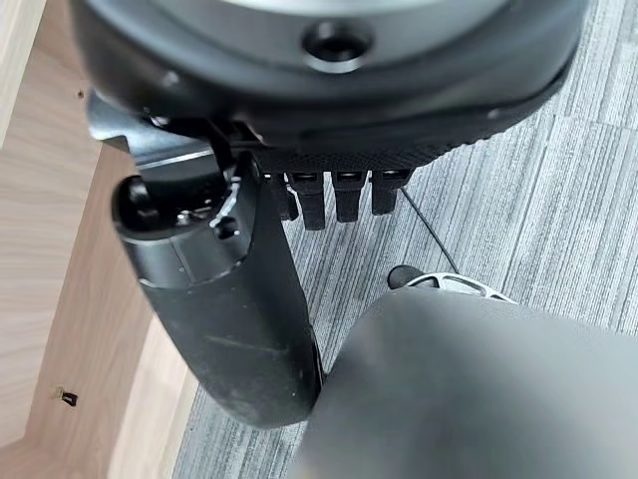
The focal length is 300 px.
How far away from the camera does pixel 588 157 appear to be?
528 mm

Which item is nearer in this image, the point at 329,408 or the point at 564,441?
the point at 564,441

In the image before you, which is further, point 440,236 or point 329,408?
point 440,236

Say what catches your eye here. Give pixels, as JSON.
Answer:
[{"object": "grey carpet", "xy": [518, 189]}]

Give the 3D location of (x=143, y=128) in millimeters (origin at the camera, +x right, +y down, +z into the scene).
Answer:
(-35, -24, 60)

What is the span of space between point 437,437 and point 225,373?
54 millimetres

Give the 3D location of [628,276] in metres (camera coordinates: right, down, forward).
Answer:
(0.543, 0.047, 0.519)

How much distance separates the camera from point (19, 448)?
0.55 metres

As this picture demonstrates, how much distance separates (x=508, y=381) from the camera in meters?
0.06

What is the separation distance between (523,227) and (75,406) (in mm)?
891

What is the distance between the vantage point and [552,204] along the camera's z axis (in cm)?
53.6

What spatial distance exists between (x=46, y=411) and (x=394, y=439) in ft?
2.58

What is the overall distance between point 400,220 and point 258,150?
52.0 centimetres

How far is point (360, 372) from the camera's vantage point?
8.5 centimetres

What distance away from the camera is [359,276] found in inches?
22.48

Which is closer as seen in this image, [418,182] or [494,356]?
[494,356]

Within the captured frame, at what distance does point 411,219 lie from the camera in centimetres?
56.0

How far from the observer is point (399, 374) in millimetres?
77
